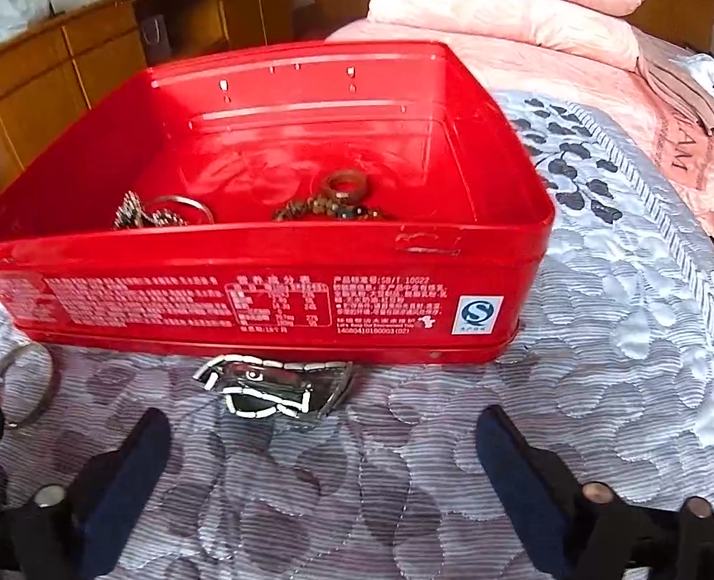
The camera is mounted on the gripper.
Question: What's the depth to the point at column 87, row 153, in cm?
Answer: 21.5 centimeters

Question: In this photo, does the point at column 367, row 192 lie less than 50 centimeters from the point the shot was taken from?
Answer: yes

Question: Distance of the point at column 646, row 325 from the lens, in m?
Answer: 0.161 meters

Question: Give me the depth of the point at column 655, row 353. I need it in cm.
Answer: 15.0 centimeters

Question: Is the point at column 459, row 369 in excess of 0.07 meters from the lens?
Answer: yes

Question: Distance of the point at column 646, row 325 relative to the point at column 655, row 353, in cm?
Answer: 1.6 centimeters

